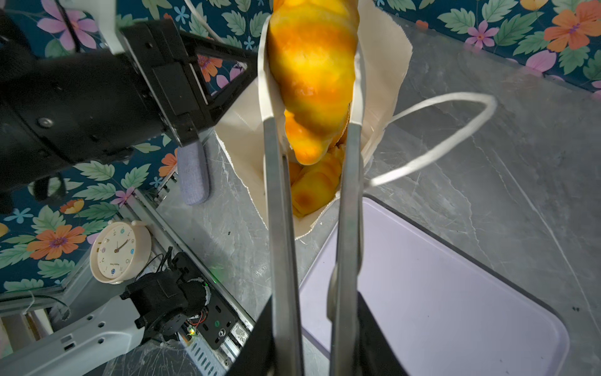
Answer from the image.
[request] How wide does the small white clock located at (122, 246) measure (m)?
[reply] roughly 0.134 metres
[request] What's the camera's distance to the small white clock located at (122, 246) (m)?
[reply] roughly 0.476 metres
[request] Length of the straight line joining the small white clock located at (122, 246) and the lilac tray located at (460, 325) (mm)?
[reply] roughly 695 millimetres
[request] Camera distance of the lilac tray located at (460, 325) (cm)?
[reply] roughly 35.1 centimetres
